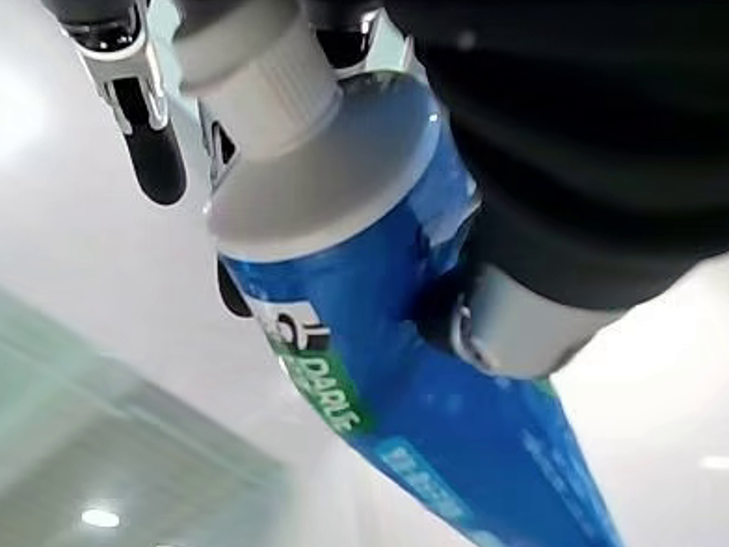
Comparing pixel <503, 6> and pixel <276, 326>, the smaller distance from the camera belongs to pixel <503, 6>.
Pixel <235, 272> is farther from the camera than pixel <64, 17> by 2.1 cm.
The z-distance from the camera to pixel <434, 220> is 11.1 cm.
The range from the camera to pixel <616, 270> is 7.9 cm.
The straight-line distance between pixel <276, 326> and pixel <616, 270> is 6.5 cm.
The camera is separated from pixel <371, 326> by 11.6 cm.
